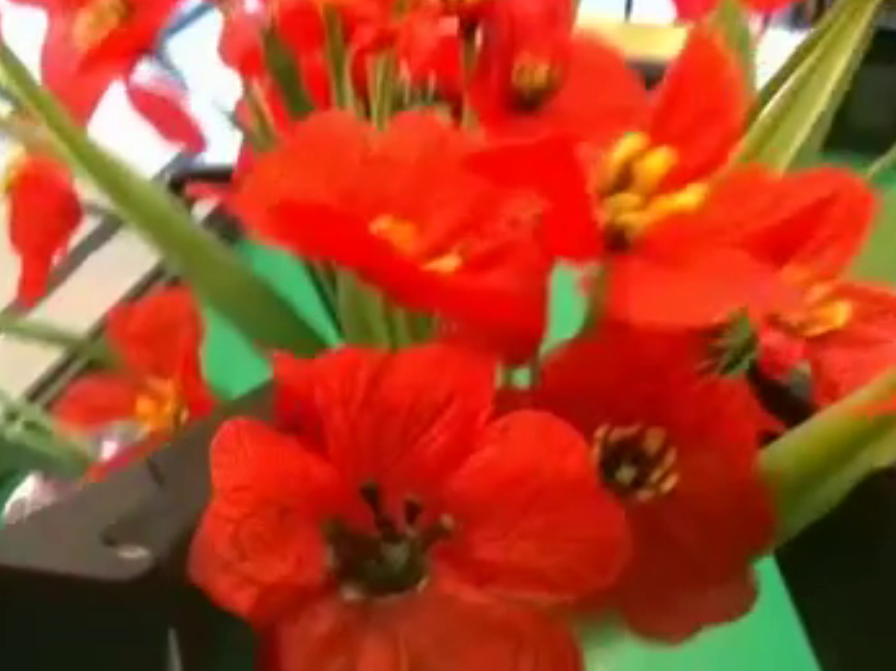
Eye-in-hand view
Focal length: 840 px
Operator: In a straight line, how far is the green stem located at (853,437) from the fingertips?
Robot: ~0.043m.
